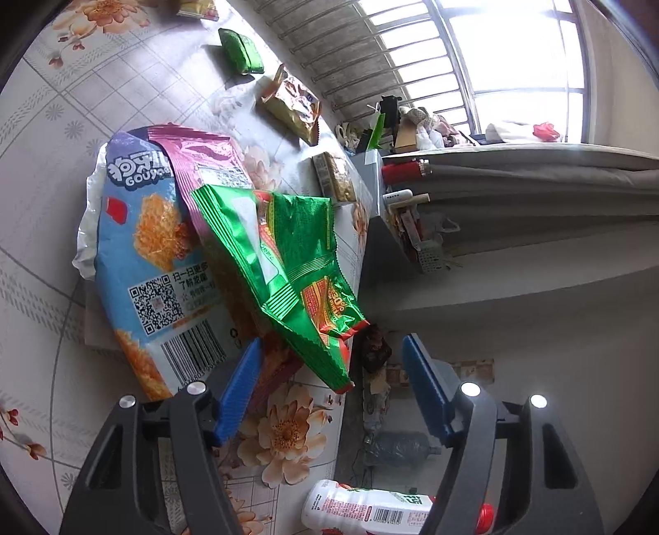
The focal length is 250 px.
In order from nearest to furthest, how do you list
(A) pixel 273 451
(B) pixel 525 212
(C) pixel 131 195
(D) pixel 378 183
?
(C) pixel 131 195 → (A) pixel 273 451 → (D) pixel 378 183 → (B) pixel 525 212

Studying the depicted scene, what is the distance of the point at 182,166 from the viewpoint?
118 mm

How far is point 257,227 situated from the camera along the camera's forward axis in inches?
5.23

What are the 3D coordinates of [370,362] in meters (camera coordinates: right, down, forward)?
(0.215, 0.443, 1.247)

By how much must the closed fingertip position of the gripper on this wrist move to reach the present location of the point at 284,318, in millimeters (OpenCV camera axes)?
(-21, -15, -13)

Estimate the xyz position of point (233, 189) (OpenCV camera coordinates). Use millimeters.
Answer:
(-52, -48, 125)

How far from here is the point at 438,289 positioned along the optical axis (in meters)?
1.21

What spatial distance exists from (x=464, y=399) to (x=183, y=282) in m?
0.13

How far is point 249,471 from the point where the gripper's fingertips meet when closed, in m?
0.14

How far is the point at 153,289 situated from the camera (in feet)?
0.31

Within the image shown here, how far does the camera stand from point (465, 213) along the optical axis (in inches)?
42.57

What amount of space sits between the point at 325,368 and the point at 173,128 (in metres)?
0.18

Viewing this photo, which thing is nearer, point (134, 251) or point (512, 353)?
point (134, 251)

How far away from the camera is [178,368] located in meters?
0.10

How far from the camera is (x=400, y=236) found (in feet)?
3.10

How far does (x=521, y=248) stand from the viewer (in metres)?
1.05

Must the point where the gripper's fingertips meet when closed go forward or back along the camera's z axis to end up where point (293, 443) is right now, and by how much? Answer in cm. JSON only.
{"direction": "forward", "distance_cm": 7.5}

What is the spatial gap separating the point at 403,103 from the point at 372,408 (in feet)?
6.78

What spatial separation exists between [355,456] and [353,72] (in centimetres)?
248.6

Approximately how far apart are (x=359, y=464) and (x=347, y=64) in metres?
2.62

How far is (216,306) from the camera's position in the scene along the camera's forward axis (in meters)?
0.12

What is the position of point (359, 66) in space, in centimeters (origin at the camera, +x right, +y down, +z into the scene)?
(20.7, -145.8, 128.6)

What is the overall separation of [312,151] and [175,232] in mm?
261

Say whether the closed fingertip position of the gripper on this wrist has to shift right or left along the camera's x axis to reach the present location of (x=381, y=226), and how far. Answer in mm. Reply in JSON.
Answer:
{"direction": "right", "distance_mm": 173}

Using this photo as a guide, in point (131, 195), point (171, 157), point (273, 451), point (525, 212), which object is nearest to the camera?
point (131, 195)

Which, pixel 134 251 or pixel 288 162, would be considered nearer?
pixel 134 251
